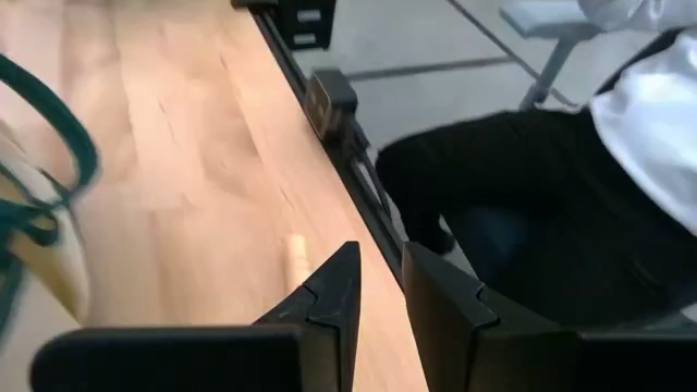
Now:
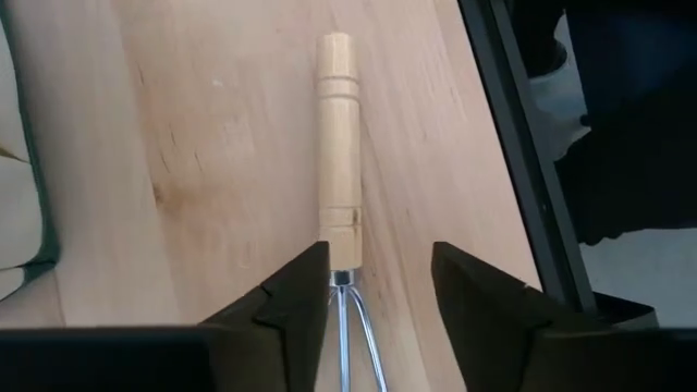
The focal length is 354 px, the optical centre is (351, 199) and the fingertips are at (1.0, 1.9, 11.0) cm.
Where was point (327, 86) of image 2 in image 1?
[292, 263]
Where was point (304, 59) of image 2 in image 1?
[273, 249]
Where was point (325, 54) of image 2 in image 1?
[291, 247]
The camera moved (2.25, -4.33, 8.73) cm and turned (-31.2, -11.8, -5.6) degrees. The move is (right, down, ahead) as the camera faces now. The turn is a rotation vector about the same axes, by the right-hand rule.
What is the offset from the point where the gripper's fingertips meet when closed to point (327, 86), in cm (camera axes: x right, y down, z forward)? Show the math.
Match in image 1: (292, 263)
Lens distortion: small
Corrected for the turn = (292, 263) rotated by (31.2, 11.8, 5.6) degrees = (370, 61)
Shift in x = 370 - 327 = 43 px
Pixels from centre = 370 - 351 = 19 px
Depth = (focal length · move right - pixels from centre · move ahead) / shift = (354 · 2.25 - 19 · 8.73) / 43 = (796.5 - 165.87) / 43 = 630.63 / 43 = 14.7 cm
Right of the camera = (x - centre x) · depth / focal length = (327 - 351) · 14.7 / 354 = -1.0 cm
Down from the camera = (y - centre y) · depth / focal length = (86 - 199) · 14.7 / 354 = -4.7 cm
Offset = (right, down, depth) - fingertips = (-1.0, -4.7, 14.7) - (1.0, 1.9, 11.0) = (-2.0, -6.6, 3.7) cm
Between the fingers? no
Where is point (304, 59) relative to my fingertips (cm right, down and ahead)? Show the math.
Match in image 1: (273, 249)
Lens distortion: small
Corrected for the turn = (273, 249) rotated by (31.2, 11.8, 5.6) degrees = (351, 43)
Shift in x = 351 - 304 = 47 px
Pixels from centre = 351 - 351 = 0 px
Depth = (focal length · move right - pixels from centre · move ahead) / shift = (354 · 2.25 - 0 · 8.73) / 47 = (796.5 - 0) / 47 = 796.5 / 47 = 16.9 cm
Right of the camera = (x - centre x) · depth / focal length = (304 - 351) · 16.9 / 354 = -2.2 cm
Down from the camera = (y - centre y) · depth / focal length = (59 - 199) · 16.9 / 354 = -6.7 cm
Offset = (right, down, depth) - fingertips = (-2.2, -6.7, 16.9) - (1.0, 1.9, 11.0) = (-3.2, -8.6, 5.9) cm
Between the fingers? no
